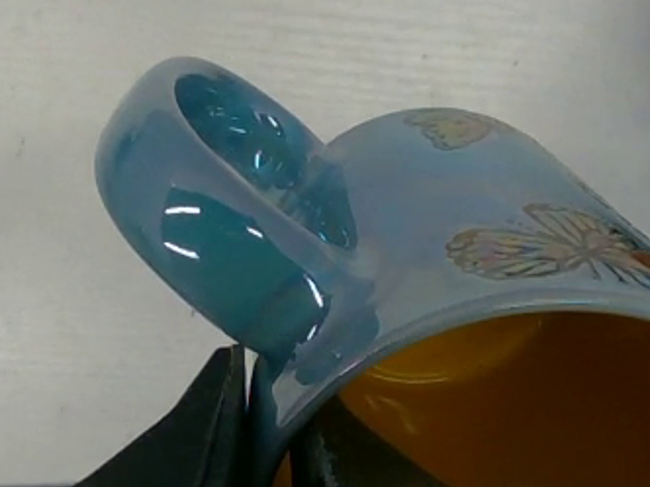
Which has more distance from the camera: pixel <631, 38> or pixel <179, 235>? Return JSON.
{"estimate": "pixel <631, 38>"}
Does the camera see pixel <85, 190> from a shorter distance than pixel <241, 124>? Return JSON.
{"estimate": false}
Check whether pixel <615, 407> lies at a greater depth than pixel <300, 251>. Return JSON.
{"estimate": true}
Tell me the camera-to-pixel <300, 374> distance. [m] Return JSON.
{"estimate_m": 0.096}
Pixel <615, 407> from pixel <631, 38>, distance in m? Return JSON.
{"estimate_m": 0.206}
